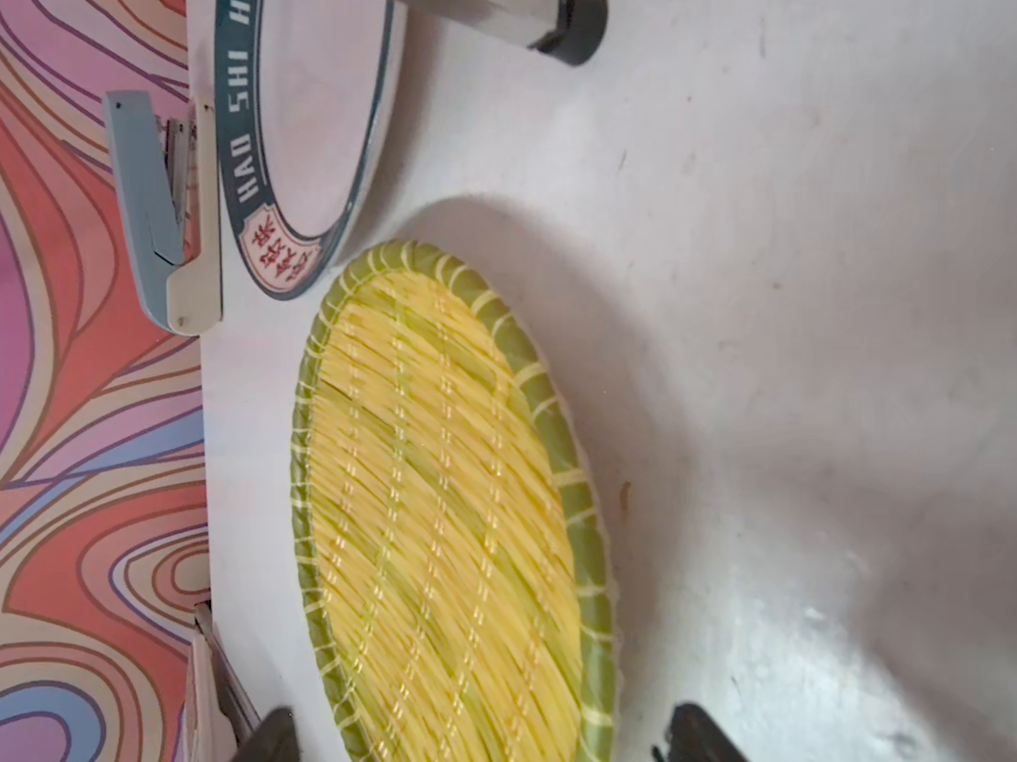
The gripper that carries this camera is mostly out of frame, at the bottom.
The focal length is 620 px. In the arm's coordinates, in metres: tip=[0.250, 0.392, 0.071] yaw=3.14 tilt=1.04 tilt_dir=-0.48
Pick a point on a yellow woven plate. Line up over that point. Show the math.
Yellow woven plate: pixel (449, 544)
Where the gripper would land: (628, 670)
Offset right in the image ≈ -0.085 m
Offset up in the image ≈ 0.000 m
Image right, in the arm's axes = (cos(yaw), sin(yaw)) = (cos(3.14), sin(3.14)) = (-1.000, 0.002)
Image up, in the arm's axes = (-sin(yaw), cos(yaw)) = (-0.002, -1.000)
Move = offset right · image right + offset up · image up = -0.085 · (-1.000, 0.002) + 0.000 · (-0.002, -1.000) = (0.085, 0.000) m
Target = tip + move = (0.250, 0.392) + (0.085, 0.000) = (0.335, 0.392) m
Length of the move = √(0.085² + 0.000²) = 0.085 m
Lined up to begin with (within 0.02 m)? 0.085 ≥ 0.02, so no
